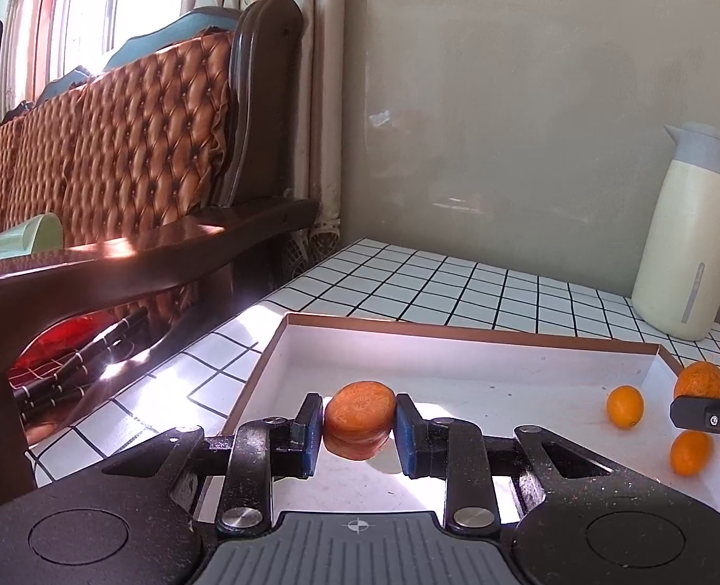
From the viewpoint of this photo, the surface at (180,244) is 37 cm away.
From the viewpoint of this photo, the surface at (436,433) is 10 cm away.
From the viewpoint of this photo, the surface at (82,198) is 63 cm away.
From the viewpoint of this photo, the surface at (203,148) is 50 cm away.
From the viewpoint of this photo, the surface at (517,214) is 56 cm away.
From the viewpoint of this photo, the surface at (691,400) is 16 cm away.
